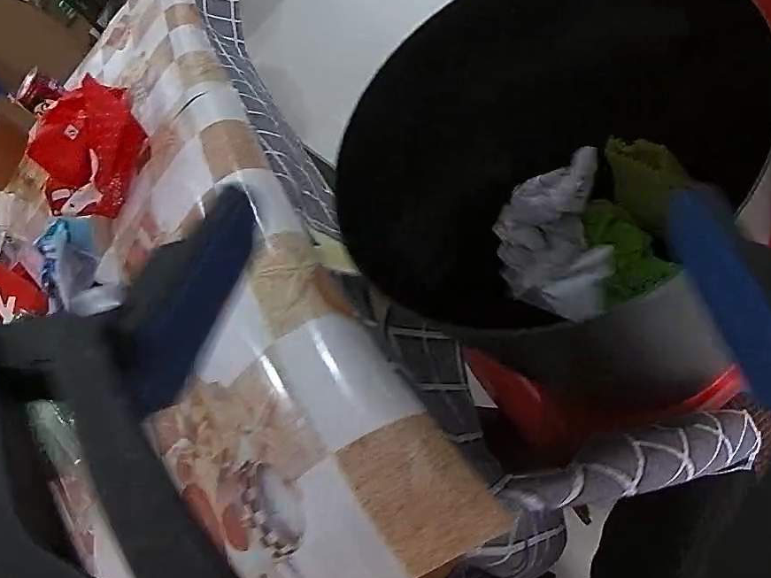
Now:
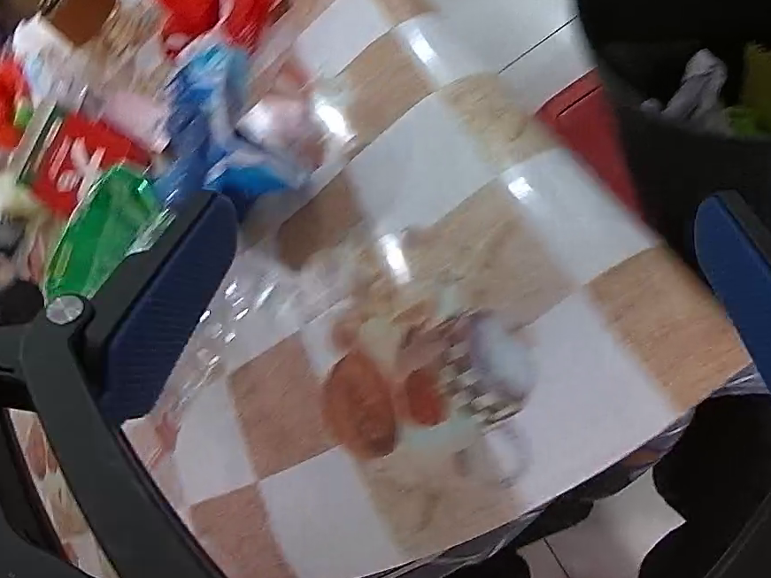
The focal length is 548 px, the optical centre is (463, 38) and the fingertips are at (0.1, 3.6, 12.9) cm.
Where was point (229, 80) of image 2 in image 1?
[72, 252]
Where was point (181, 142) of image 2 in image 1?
[51, 301]
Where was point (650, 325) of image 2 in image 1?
[389, 495]
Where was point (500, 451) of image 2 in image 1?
out of view
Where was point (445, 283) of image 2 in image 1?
[241, 435]
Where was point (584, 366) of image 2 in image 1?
[338, 521]
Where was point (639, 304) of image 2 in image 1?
[382, 474]
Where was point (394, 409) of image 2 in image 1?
[221, 533]
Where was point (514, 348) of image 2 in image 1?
[289, 498]
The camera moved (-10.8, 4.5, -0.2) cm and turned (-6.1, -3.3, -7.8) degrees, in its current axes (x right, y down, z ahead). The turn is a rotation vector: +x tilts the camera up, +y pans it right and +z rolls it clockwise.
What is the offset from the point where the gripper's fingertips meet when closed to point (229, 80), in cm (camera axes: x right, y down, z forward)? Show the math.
Match in image 1: (72, 252)
Lens distortion: too large to triangulate
Estimated depth ≈ 26.4 cm
Right of the camera ≈ -12.1 cm
Down from the camera ≈ 2.2 cm
From the fingertips = (right, down, depth) − fingertips = (-12.1, 2.2, 26.4) − (0.1, 3.6, 12.9) = (-12.2, -1.4, 13.5) cm
Would the fingertips close on that exact spot? no
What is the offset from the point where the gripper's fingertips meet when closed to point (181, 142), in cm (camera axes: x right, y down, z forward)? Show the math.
Match in image 1: (51, 301)
Lens distortion: too large to triangulate
Estimated depth ≈ 27.7 cm
Right of the camera ≈ -16.0 cm
Down from the camera ≈ 5.9 cm
From the fingertips = (right, down, depth) − fingertips = (-16.0, 5.9, 27.7) − (0.1, 3.6, 12.9) = (-16.1, 2.3, 14.8) cm
Would the fingertips close on that exact spot? no
